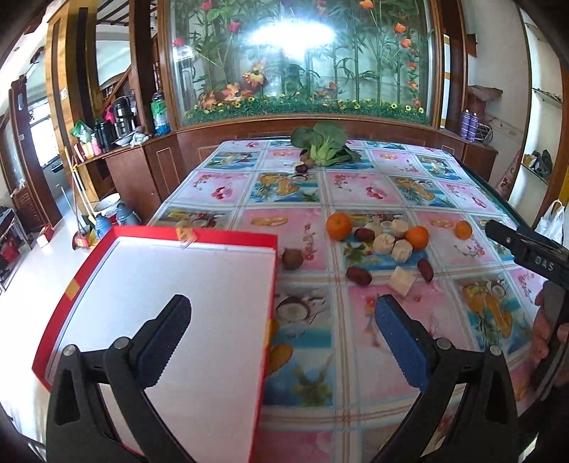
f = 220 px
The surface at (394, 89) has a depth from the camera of 40.5 in.
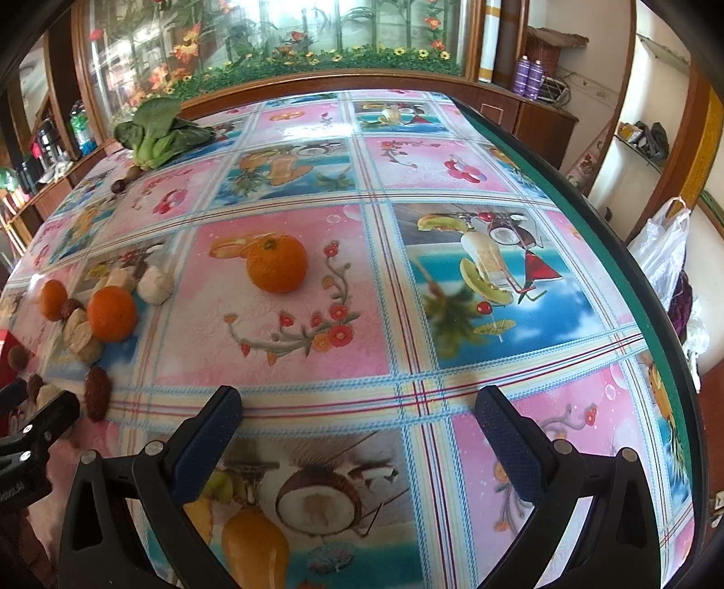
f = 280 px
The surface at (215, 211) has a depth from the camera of 7.3 in.
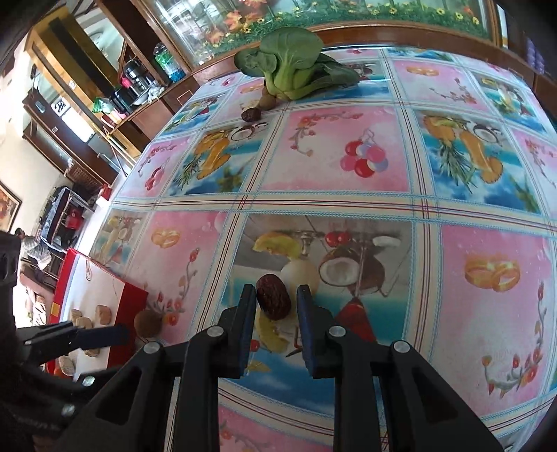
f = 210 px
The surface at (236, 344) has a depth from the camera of 2.8 in.
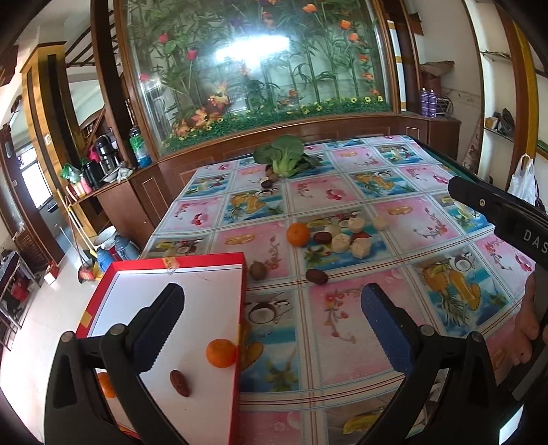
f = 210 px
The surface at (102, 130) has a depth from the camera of 48.5 in.
